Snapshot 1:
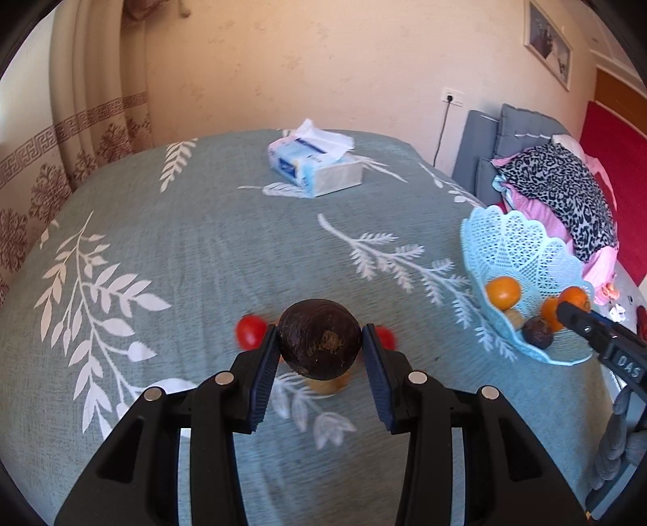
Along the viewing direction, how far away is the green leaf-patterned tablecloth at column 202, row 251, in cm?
about 24 centimeters

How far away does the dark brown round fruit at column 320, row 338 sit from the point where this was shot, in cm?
about 11 centimeters

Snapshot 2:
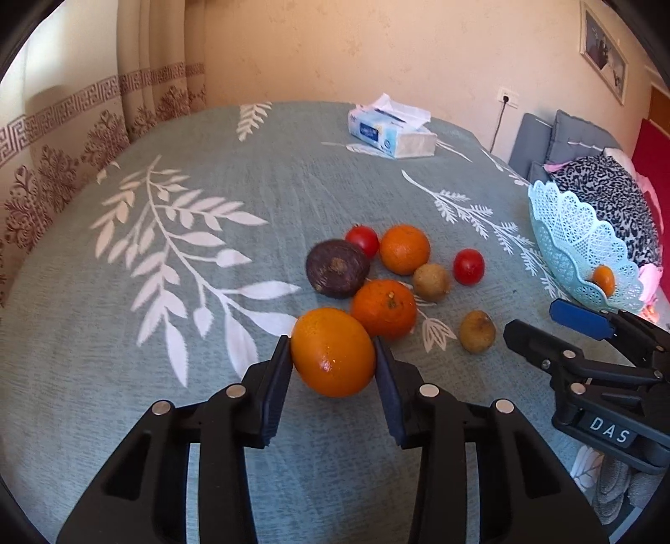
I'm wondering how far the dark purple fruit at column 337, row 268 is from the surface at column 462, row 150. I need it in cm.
about 43 centimeters

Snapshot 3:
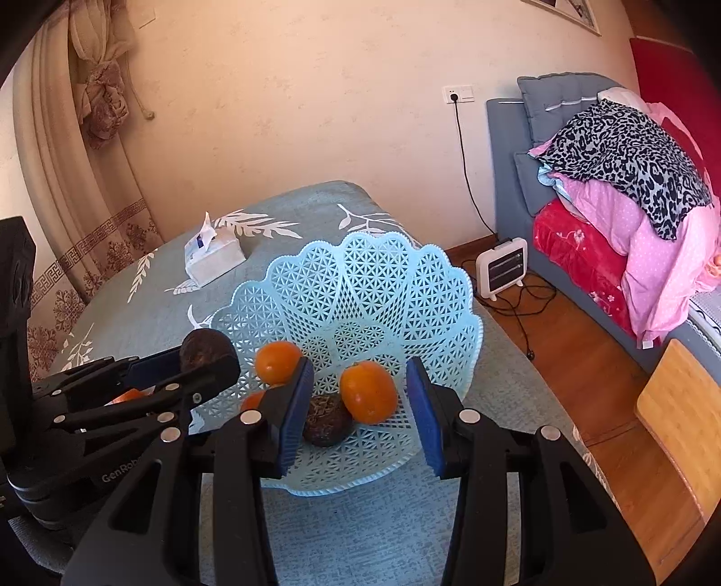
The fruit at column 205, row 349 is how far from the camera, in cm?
about 14 centimeters

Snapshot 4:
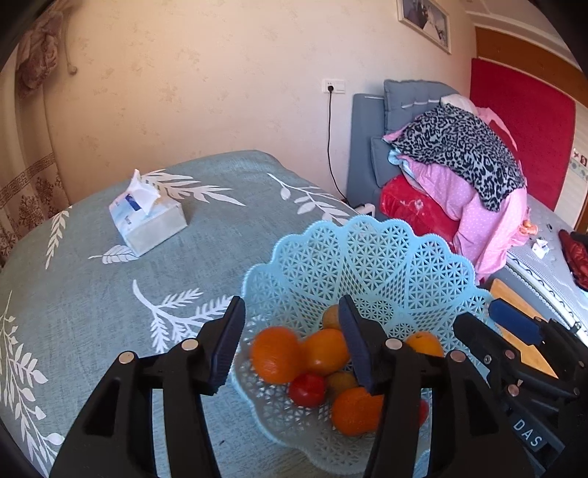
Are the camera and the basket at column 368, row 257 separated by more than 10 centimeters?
yes

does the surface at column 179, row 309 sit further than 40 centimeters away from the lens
no

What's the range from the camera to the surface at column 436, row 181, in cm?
about 101 centimeters

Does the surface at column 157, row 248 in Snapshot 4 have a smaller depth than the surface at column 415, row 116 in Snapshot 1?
yes

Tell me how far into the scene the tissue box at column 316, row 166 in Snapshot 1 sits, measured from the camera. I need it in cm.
about 30 centimeters

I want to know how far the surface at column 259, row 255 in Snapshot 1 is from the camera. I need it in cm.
about 24 centimeters

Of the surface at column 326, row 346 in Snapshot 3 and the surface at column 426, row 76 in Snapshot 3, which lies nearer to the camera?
the surface at column 326, row 346 in Snapshot 3

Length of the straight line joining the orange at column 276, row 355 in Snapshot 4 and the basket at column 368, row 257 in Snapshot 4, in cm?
about 14 centimeters

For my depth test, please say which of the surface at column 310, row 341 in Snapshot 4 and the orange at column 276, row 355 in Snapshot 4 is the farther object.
the surface at column 310, row 341 in Snapshot 4

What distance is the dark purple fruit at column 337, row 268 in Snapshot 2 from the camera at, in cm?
about 16 centimeters

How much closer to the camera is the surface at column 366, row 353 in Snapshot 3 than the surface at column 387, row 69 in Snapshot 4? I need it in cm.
96 centimeters

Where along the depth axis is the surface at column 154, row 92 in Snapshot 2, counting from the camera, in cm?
about 45 centimeters

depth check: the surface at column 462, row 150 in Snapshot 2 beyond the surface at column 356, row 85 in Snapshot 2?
no

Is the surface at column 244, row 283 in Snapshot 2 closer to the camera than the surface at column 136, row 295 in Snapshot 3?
yes

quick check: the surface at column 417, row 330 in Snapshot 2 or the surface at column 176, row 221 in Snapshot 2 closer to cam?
the surface at column 417, row 330 in Snapshot 2

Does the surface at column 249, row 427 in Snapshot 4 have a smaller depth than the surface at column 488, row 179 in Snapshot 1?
yes

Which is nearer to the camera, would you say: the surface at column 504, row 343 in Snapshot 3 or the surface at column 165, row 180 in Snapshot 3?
the surface at column 504, row 343 in Snapshot 3

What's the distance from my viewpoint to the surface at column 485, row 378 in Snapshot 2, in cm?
about 14 centimeters

